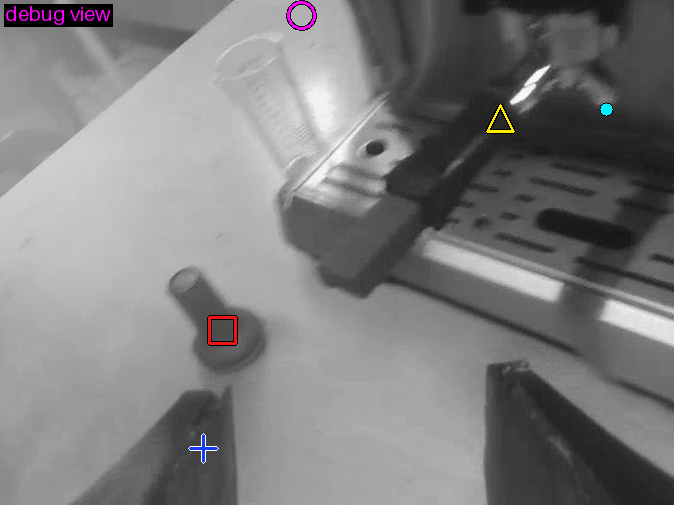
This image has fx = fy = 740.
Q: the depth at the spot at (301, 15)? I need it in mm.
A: approx. 829 mm
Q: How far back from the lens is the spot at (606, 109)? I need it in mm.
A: approx. 439 mm
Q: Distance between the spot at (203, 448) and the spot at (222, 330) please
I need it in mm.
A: approx. 389 mm
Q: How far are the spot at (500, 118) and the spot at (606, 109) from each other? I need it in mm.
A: approx. 144 mm
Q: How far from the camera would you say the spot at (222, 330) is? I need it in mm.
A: approx. 486 mm
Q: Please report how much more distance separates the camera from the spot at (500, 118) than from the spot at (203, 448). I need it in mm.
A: approx. 225 mm
